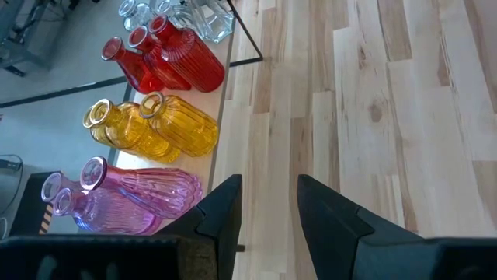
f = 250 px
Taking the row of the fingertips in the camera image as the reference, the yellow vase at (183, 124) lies above it.
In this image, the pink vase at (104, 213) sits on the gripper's left.
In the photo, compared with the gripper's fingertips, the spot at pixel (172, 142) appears higher.
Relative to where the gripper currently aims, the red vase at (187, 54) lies 10 centimetres to the left and 5 centimetres up.
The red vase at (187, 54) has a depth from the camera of 34 centimetres.
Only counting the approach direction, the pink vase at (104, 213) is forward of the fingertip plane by 15 centimetres.
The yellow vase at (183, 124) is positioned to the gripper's left.
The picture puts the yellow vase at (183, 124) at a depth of 31 centimetres.
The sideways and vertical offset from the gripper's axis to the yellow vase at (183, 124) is 9 centimetres to the left and 3 centimetres down.
